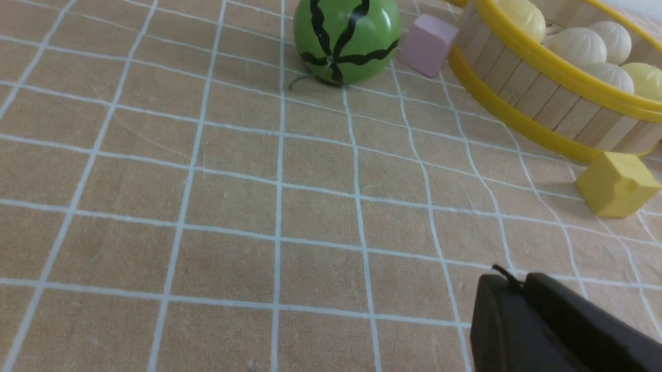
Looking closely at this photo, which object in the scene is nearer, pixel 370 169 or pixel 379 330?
pixel 379 330

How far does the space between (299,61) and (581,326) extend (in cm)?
30.0

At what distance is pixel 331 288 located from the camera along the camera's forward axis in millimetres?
232

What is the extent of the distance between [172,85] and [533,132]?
0.924ft

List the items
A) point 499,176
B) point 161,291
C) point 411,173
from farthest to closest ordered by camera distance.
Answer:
point 499,176 → point 411,173 → point 161,291

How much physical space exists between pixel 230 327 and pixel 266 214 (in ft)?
0.217

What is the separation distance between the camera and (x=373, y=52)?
0.318 metres

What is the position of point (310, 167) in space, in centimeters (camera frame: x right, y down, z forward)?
(-1.4, -1.5, 28.2)

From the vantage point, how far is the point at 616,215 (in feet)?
1.152

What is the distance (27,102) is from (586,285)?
13.33 inches

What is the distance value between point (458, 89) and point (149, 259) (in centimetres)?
30.2

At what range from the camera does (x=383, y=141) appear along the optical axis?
1.058 feet

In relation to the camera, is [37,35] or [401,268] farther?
[37,35]

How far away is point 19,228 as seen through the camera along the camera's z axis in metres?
0.201

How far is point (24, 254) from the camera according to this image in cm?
19.4

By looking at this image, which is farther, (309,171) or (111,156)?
(309,171)

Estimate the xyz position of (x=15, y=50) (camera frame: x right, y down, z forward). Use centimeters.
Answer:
(-18.2, -8.1, 26.7)

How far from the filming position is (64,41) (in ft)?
0.933

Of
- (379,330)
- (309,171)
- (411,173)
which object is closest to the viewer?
(379,330)

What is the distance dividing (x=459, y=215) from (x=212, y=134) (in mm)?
160

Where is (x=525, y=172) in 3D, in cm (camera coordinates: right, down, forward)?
(14.6, -1.5, 35.6)

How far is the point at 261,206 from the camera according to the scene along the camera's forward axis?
25.1 cm

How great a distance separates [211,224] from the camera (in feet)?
0.765
